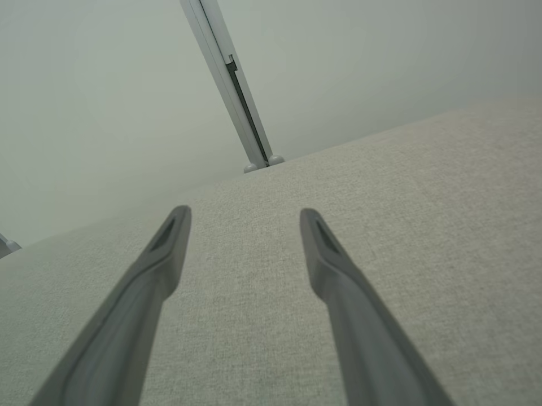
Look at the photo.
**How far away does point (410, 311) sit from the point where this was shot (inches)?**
Estimated at 7.1 in.

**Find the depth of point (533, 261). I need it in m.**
Approximately 0.182 m.

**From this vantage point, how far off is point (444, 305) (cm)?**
Somewhere near 17.7 cm.

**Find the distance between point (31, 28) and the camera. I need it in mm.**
It's about 538 mm away.

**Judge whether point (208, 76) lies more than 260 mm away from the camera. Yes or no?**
Yes

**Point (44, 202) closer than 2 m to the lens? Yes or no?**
Yes

